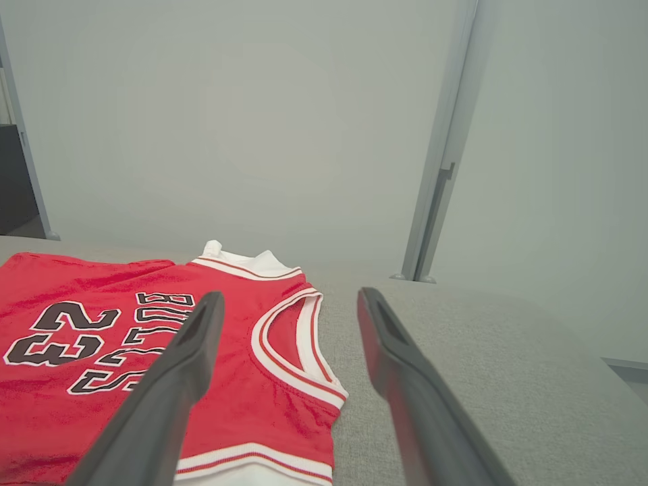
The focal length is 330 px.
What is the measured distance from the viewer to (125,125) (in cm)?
74.9

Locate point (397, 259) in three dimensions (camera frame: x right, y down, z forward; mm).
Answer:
(174, 42, 830)

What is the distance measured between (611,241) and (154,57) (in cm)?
107.2

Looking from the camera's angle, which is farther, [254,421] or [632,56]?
[632,56]

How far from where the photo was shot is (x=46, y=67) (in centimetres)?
71.3

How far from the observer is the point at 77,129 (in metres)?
0.760

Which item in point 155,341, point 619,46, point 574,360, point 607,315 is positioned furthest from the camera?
point 607,315

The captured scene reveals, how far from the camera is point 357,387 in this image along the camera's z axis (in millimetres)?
285

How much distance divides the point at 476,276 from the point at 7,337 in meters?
0.871

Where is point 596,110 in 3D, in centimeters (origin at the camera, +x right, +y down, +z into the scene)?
(52.0, -25.3, 70.0)

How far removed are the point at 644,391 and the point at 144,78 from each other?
144.7 centimetres

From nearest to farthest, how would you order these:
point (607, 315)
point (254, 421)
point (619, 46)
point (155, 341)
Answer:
1. point (254, 421)
2. point (155, 341)
3. point (619, 46)
4. point (607, 315)

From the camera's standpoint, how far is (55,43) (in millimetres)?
692

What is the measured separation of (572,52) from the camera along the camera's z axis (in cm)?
66.8

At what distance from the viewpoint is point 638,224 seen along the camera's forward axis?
770 mm

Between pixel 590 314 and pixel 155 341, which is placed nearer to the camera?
pixel 155 341

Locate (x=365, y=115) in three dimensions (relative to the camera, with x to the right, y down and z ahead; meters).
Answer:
(0.082, -0.261, 0.723)

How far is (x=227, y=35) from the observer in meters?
0.681

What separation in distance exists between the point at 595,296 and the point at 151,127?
1.120 meters

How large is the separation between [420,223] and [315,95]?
0.363 metres

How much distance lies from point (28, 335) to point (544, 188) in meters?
0.905

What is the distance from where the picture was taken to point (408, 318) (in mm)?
404

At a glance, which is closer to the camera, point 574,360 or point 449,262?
point 574,360
